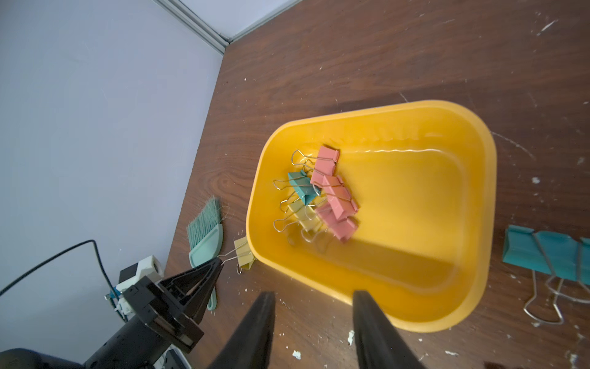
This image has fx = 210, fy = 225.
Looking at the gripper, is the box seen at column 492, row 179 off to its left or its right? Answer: Right
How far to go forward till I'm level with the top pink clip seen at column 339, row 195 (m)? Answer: 0.164 meters
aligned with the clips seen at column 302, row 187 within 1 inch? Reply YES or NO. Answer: NO
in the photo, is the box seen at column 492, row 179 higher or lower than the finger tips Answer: Higher
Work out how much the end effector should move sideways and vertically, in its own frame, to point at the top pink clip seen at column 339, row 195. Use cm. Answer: Right: 4.4 centimeters, down: 3.7 centimeters
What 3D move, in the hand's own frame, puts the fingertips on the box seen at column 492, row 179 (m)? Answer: Right: 0.124 meters, up: 0.030 meters, forward: 0.063 meters
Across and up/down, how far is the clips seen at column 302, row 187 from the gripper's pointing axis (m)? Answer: Left: 0.003 meters, down: 0.047 meters
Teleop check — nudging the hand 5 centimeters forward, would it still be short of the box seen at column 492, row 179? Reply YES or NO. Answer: YES
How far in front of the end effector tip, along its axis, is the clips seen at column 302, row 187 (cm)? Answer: 20.2 centimeters
